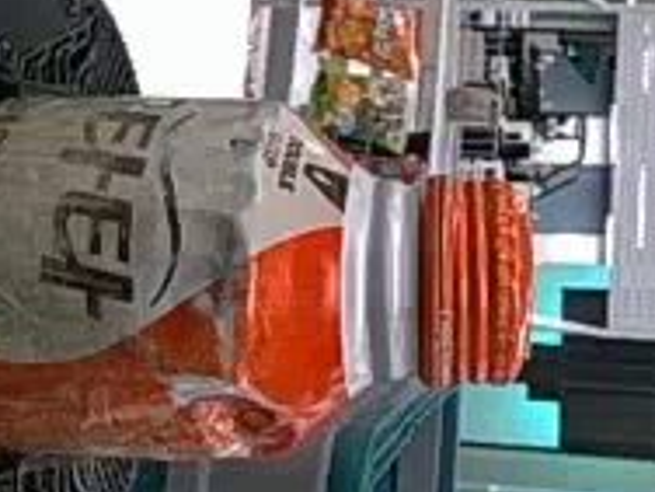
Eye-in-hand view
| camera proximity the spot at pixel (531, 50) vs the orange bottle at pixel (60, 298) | The orange bottle at pixel (60, 298) |
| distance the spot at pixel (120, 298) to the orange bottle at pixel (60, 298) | 1cm |
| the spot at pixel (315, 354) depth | 13cm |
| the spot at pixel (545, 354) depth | 144cm |
